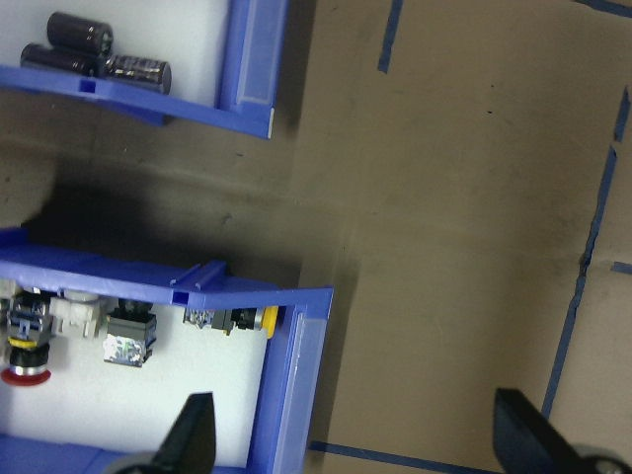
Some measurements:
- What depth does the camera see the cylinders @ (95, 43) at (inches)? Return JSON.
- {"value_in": 14.9}
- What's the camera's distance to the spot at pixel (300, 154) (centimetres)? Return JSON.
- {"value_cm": 43.3}
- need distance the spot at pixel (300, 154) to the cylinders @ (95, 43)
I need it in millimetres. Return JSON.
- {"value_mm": 195}
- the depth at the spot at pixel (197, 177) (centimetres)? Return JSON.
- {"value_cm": 43.3}
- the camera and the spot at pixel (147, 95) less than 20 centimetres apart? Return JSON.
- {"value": false}
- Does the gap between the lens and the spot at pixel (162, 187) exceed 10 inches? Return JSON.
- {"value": true}
